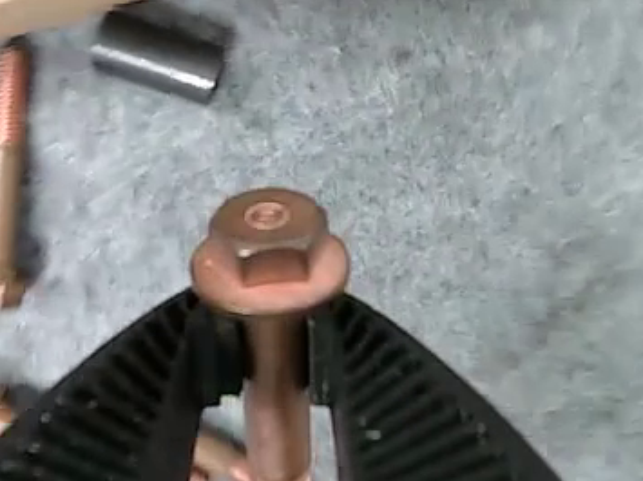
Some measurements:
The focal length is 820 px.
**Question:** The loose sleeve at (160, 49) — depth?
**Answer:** Roughly 8.7in

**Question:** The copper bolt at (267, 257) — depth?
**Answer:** Roughly 4.5in

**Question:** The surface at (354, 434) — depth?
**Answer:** Roughly 3.8in

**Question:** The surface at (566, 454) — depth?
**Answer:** Roughly 10.6in

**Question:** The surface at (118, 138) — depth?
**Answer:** Roughly 9.4in

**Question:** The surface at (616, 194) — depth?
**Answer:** Roughly 10.0in

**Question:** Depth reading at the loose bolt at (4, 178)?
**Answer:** Roughly 9.0in

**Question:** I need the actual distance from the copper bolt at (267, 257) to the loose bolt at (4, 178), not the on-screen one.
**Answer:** Roughly 5.6in

